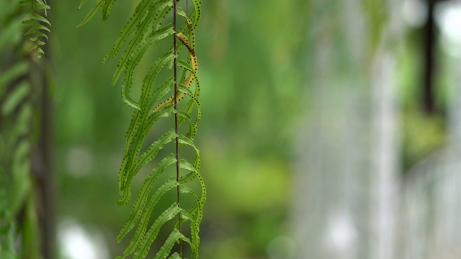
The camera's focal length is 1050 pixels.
distance camera the green leaflet at pixel (137, 60)
a. 1090 millimeters
b. 1659 millimeters
c. 716 millimeters
-> c
In this picture, how far from the camera is the spot at (137, 52)?
a. 1019 millimeters
b. 719 millimeters
c. 1444 millimeters
d. 2048 millimeters
-> b
How far would I have to move to get from the spot at (148, 101) to the green leaflet at pixel (137, 60) in a straight line?
a. 30 millimeters
b. 63 millimeters
-> a
i need the depth for the spot at (148, 101)
a. 1241 millimeters
b. 728 millimeters
-> b
